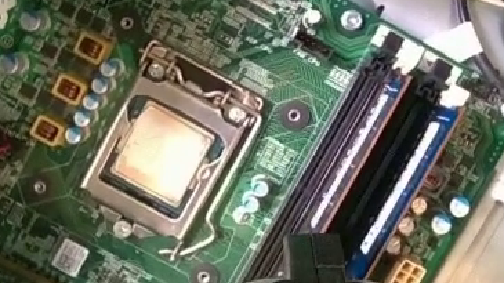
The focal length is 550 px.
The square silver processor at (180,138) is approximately fifty-one millimetres in width.
